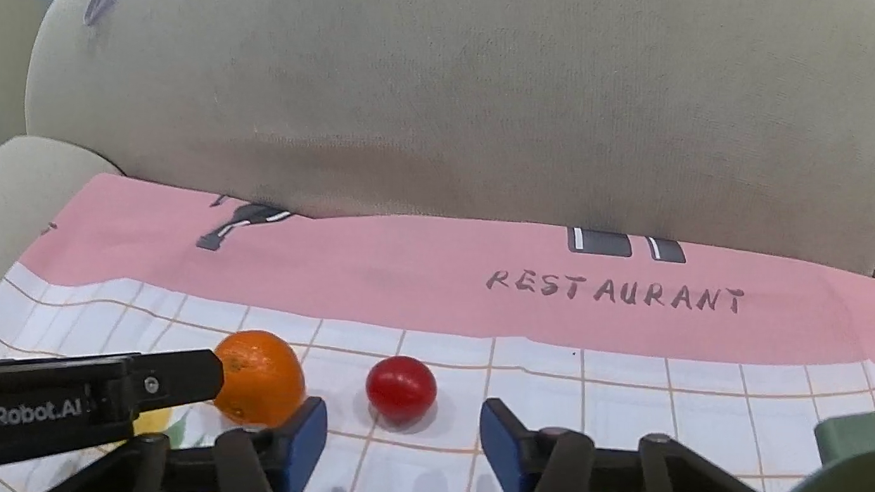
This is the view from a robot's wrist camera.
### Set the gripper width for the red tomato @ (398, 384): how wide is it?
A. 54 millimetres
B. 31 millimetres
B

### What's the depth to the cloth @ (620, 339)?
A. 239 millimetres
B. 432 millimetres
A

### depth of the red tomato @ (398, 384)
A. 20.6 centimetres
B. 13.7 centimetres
A

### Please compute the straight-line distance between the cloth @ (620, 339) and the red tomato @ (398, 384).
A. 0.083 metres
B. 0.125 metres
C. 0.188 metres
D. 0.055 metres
B

